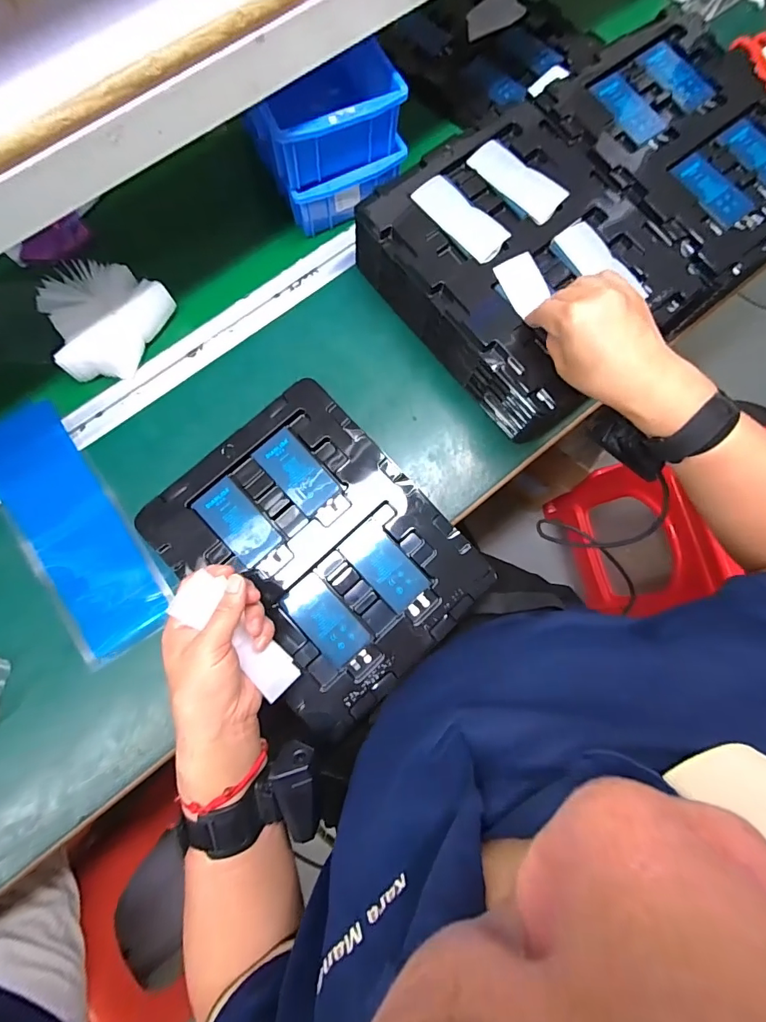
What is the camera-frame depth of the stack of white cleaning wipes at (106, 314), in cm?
46.8
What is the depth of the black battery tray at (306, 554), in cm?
43.7
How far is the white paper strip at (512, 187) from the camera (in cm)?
45.2
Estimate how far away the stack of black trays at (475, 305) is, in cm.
46.9
